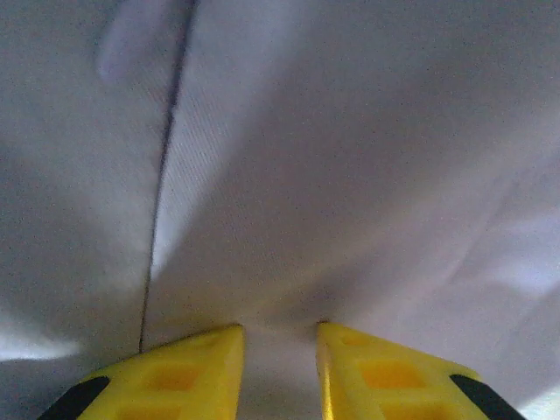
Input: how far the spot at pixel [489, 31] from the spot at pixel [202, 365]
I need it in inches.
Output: 4.0 in
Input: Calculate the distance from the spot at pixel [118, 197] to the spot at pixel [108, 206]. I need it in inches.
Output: 0.1 in
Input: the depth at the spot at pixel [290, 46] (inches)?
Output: 2.6 in
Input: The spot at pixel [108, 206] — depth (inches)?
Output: 2.7 in
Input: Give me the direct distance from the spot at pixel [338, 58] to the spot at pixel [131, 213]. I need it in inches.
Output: 2.1 in
